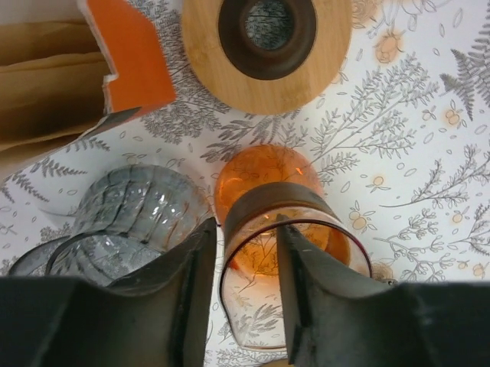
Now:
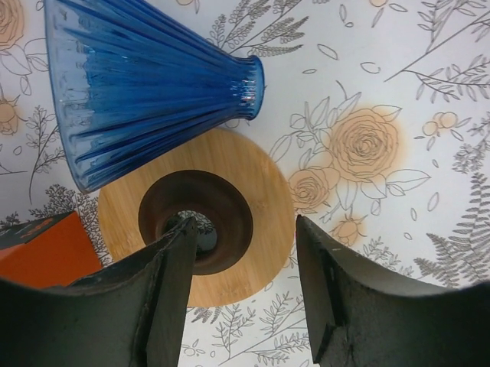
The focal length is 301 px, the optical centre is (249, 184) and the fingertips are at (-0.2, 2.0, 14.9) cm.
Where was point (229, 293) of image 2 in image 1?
[291, 99]
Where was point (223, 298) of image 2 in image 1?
[286, 104]
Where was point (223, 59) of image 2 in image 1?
out of view
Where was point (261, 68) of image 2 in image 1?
out of view
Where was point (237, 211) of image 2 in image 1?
[308, 11]
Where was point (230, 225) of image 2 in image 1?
[303, 21]
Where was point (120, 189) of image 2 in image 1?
out of view
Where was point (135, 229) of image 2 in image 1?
[214, 32]
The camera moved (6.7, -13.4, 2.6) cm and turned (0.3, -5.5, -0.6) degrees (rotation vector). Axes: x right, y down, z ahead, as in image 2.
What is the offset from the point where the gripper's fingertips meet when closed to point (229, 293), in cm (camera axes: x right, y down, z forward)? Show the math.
Same point in image 1: (291, 99)
Lens distortion: small
Without the rotation = (291, 99) rotated by (-0.3, 5.5, 0.6) degrees = (322, 100)
Disparity in y = 100 − 293 = -193 px
Pixels from centre = 100 − 184 = -84 px
Depth = (focal length × move down − pixels from centre × move ahead) / disparity = (301 × (-13.4) − (-84) × 2.6) / (-193) = (-4033.4 − (-218.4)) / (-193) = -3815 / (-193) = 19.8 cm
Right of the camera = (x − centre x) × depth / focal length = (229 − 249) × 19.8 / 301 = -1.3 cm
Down from the camera = (y − centre y) × depth / focal length = (293 − 184) × 19.8 / 301 = 7.2 cm
Offset = (right, down, depth) − fingertips = (-1.3, 7.2, 19.8) − (-0.2, 2.0, 14.9) = (-1.1, 5.2, 4.9) cm
Between the fingers? no
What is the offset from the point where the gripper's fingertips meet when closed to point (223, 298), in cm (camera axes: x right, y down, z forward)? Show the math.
Same point in image 1: (286, 104)
Lens distortion: small
Without the rotation = (286, 104) rotated by (-0.3, 5.5, 0.6) degrees = (317, 105)
Disparity in y = 105 − 298 = -193 px
Pixels from centre = 105 − 184 = -79 px
Depth = (focal length × move down − pixels from centre × move ahead) / disparity = (301 × (-13.4) − (-79) × 2.6) / (-193) = (-4033.4 − (-205.4)) / (-193) = -3828 / (-193) = 19.8 cm
Right of the camera = (x − centre x) × depth / focal length = (223 − 249) × 19.8 / 301 = -1.7 cm
Down from the camera = (y − centre y) × depth / focal length = (298 − 184) × 19.8 / 301 = 7.5 cm
Offset = (right, down, depth) − fingertips = (-1.7, 7.5, 19.8) − (-0.2, 2.0, 14.9) = (-1.5, 5.5, 4.9) cm
Between the fingers? no
